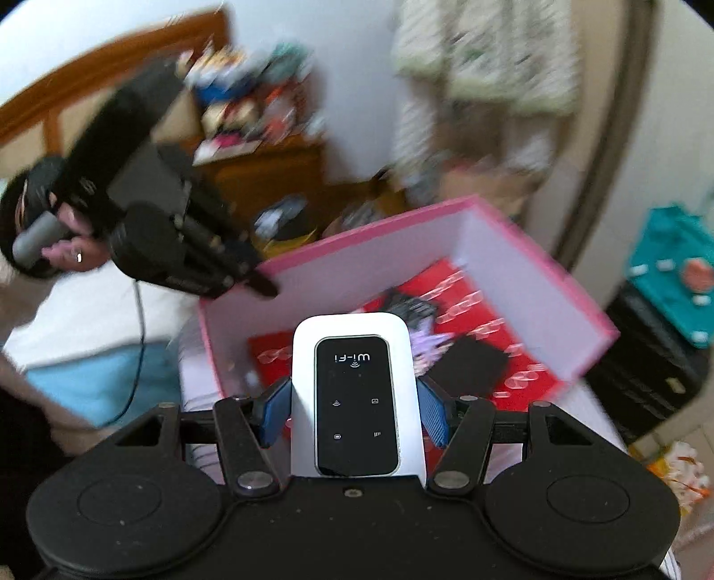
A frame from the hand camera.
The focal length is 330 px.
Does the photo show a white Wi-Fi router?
Yes.
